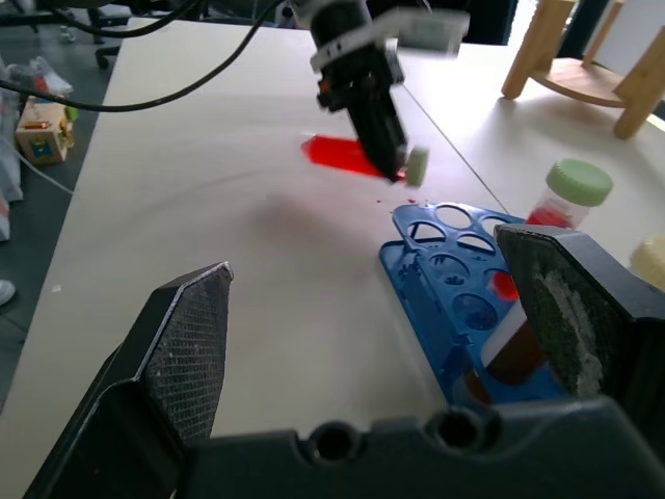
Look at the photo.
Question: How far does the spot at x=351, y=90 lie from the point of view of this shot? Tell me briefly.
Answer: The camera is 29.9 cm from the spot at x=351, y=90.

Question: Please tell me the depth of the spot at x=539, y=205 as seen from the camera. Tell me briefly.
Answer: About 24.5 cm.

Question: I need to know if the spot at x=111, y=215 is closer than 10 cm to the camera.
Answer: No.

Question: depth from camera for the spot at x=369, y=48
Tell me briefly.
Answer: 28.0 cm from the camera.

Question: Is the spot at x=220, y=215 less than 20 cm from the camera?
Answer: No.

